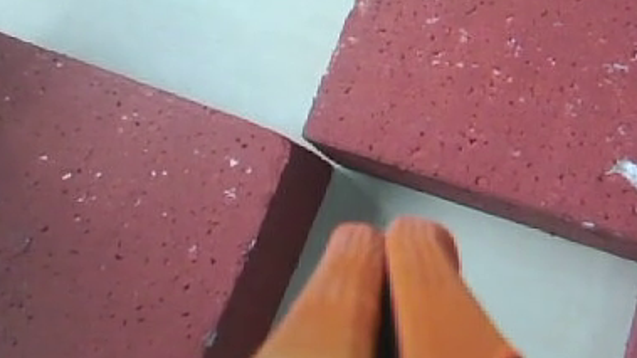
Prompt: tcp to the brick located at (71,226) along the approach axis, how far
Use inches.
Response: 6.6

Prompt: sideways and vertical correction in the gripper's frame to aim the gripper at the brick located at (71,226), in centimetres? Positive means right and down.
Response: -11.6, 9.1

